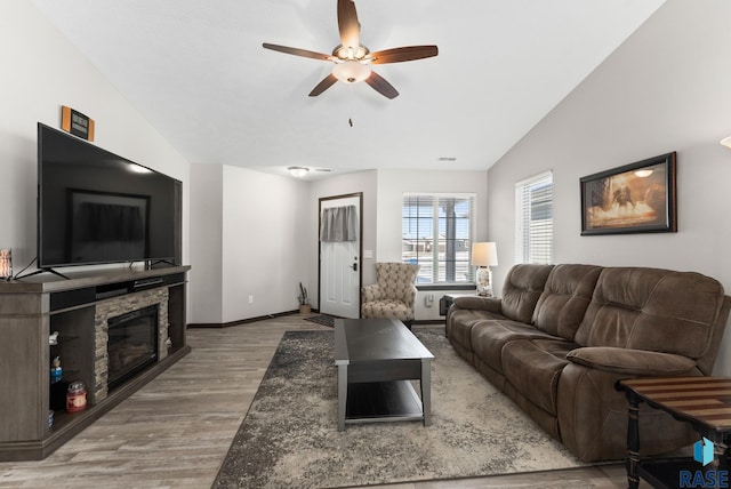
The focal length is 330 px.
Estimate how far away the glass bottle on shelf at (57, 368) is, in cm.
218.5
